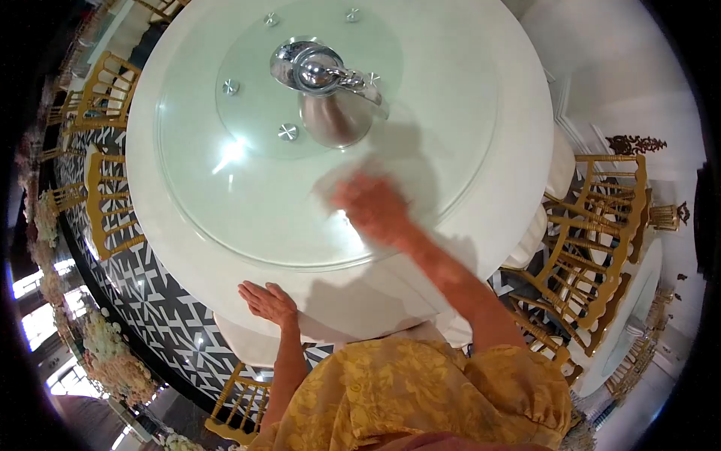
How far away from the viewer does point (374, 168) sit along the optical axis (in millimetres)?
467

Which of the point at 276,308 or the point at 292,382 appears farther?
the point at 276,308

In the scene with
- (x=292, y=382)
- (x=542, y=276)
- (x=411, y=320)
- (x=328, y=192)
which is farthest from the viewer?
(x=542, y=276)

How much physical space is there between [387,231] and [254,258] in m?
0.35

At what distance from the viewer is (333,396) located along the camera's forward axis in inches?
9.69

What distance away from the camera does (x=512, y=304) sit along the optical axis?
129.0cm

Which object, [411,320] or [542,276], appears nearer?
[411,320]

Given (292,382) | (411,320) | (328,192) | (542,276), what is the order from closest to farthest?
(292,382) < (328,192) < (411,320) < (542,276)

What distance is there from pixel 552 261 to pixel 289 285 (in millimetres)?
1072

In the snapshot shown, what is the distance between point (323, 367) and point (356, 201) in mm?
327

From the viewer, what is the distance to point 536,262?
1.24 meters

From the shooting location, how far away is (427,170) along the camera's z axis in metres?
0.53

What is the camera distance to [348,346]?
0.39 meters

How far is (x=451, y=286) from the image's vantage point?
39.0 centimetres

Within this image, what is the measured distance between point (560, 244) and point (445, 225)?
29.61 inches

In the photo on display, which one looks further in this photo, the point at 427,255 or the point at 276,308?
the point at 276,308

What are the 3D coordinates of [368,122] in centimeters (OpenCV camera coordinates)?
(1.3, -20.0, 43.8)

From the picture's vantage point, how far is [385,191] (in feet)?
1.50

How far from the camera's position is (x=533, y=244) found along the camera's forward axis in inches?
32.96

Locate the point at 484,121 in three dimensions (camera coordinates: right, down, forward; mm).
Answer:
(317, -258, 493)

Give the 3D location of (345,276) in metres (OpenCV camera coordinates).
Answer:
(-0.040, 0.137, 0.556)

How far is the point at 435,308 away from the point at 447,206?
26.9 cm

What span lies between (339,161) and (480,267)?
0.45 m
